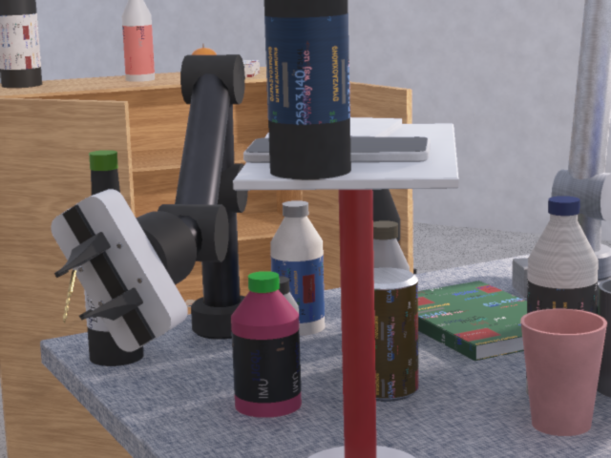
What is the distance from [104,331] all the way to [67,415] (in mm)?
1406

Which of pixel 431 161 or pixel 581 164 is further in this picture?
pixel 581 164

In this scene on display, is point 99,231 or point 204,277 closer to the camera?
point 99,231

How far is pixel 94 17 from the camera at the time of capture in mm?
5738

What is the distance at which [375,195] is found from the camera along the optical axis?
1.41 meters

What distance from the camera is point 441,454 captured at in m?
1.15

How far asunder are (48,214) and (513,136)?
2.67m

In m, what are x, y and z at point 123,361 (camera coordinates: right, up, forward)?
(-0.198, -0.144, 1.399)

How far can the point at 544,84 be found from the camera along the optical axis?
15.815ft

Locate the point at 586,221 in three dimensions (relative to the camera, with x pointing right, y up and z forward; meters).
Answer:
(0.362, 0.009, 1.654)

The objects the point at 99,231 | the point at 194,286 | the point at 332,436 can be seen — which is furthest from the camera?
the point at 194,286

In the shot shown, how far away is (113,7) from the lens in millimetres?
5679

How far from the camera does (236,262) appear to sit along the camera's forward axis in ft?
4.85

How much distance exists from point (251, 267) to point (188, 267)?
1.95 m

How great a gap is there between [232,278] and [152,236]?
367 millimetres

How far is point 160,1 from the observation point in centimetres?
555.2

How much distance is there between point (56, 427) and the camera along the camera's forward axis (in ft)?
9.03
